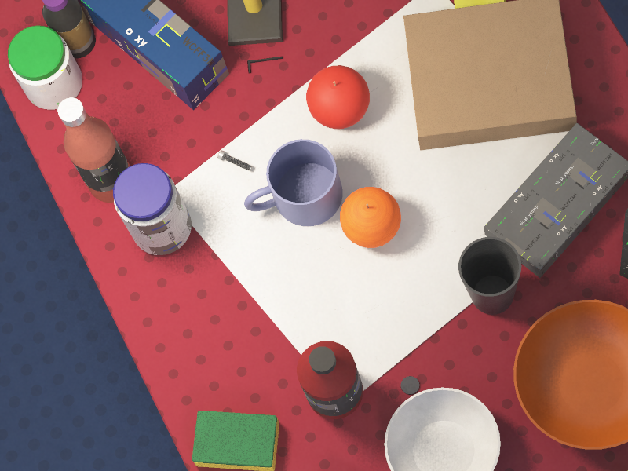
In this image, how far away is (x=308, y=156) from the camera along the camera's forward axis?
2531 mm

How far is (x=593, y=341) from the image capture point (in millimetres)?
2434

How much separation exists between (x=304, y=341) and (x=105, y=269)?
0.272 m

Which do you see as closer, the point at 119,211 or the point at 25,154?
the point at 119,211

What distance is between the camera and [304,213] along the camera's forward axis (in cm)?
248.3

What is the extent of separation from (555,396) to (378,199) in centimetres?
31.7

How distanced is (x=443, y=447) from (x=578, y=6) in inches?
23.67

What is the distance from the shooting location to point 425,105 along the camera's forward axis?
2516mm

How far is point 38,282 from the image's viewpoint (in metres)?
3.351

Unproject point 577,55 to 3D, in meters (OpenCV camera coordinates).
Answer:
(0.333, -0.228, 2.567)

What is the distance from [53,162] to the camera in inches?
102.34

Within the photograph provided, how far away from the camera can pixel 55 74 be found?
2.544m

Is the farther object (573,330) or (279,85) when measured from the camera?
(279,85)

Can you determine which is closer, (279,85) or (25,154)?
(279,85)

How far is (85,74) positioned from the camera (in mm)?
2637

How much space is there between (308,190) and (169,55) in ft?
0.799

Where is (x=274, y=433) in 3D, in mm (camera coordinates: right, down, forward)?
(-47, 236, 2417)

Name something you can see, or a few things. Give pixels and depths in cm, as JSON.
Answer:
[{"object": "jar", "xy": [44, 67], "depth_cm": 253.1}]
